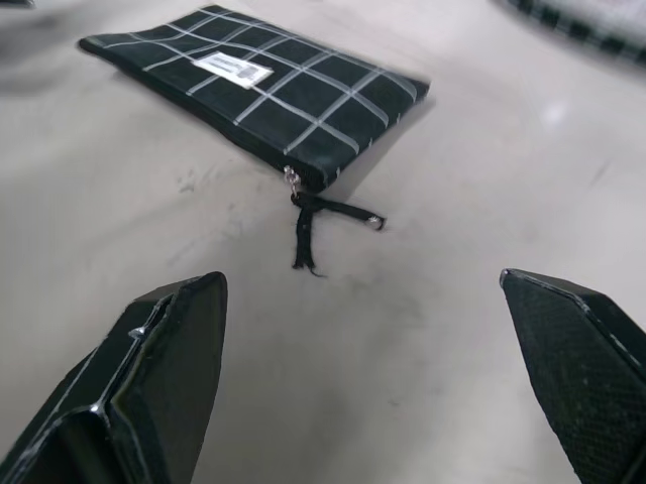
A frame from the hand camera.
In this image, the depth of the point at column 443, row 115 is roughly 254 mm.
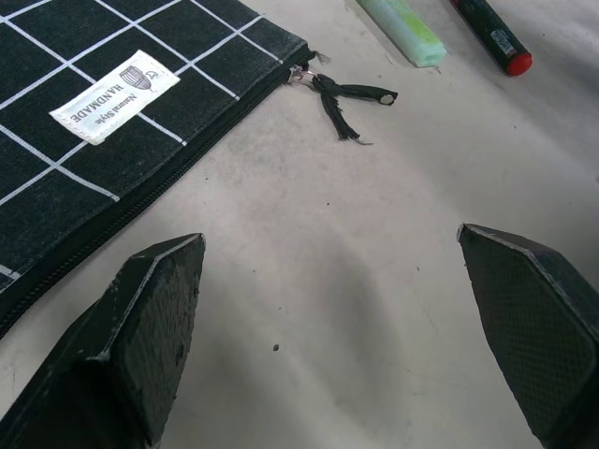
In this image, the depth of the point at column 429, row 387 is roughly 127 mm.
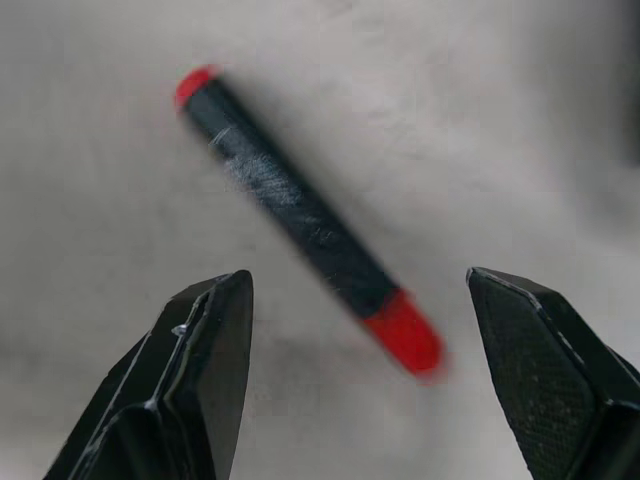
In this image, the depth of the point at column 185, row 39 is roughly 117 mm.
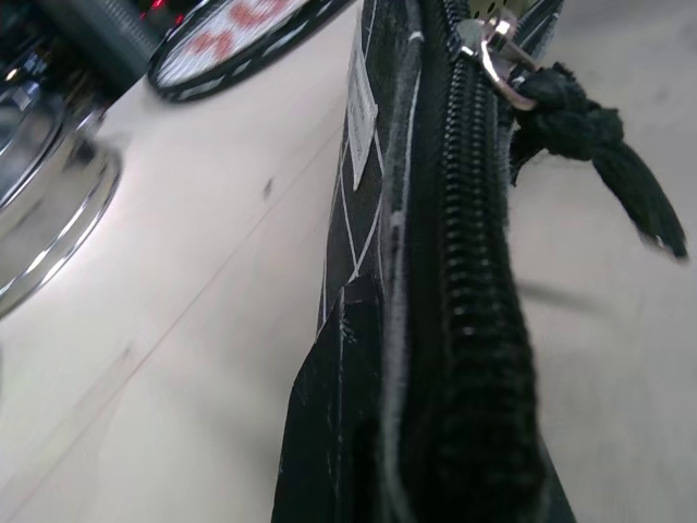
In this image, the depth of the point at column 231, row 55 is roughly 390 mm.
